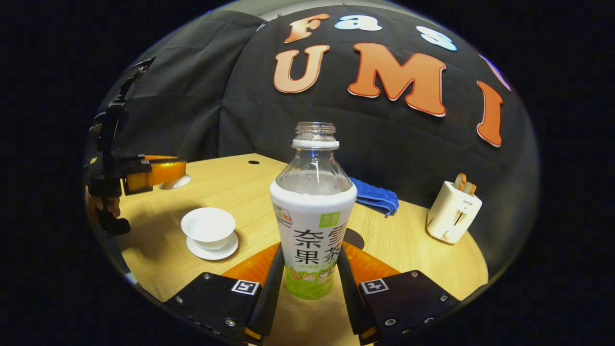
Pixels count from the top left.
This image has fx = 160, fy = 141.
I'd like to know the distance between the spot at pixel (225, 99) and the spot at pixel (419, 251).
Options: 1483 millimeters | 668 millimeters | 995 millimeters
995 millimeters
Who is nearer to the camera, the spot at pixel (353, 236) or the spot at pixel (240, 178)?
Options: the spot at pixel (240, 178) | the spot at pixel (353, 236)
the spot at pixel (353, 236)
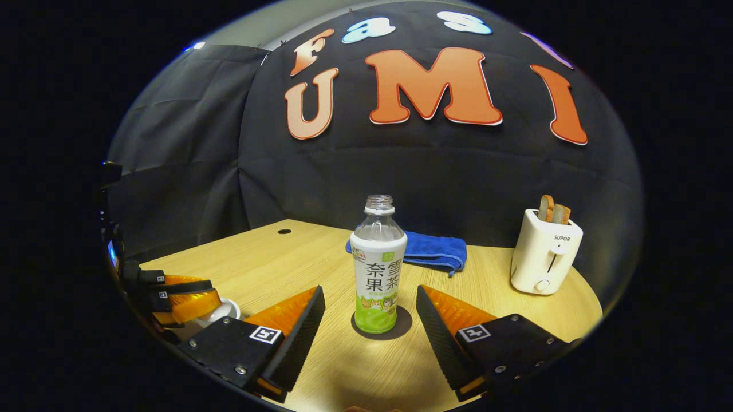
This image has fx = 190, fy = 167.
I'd like to know the distance between the spot at pixel (237, 170) and the folded blue towel at (438, 250).
Options: 901 millimeters | 552 millimeters | 337 millimeters
901 millimeters
Who is nearer to the camera, the spot at pixel (456, 143) or the dark round coaster at (401, 326)?
Options: the spot at pixel (456, 143) | the dark round coaster at (401, 326)
the dark round coaster at (401, 326)
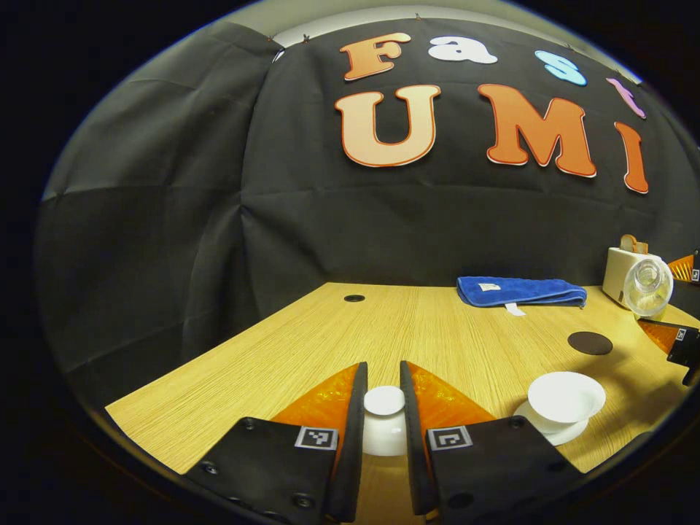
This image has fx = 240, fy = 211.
I'd like to know the distance between the white teacup lid at (383, 418) and the spot at pixel (353, 273).
Options: 646 millimeters | 329 millimeters | 167 millimeters
646 millimeters
Who is nearer to the camera, the white teacup lid at (383, 418) or the wooden table at (380, 336)?
Options: the white teacup lid | the wooden table
the white teacup lid
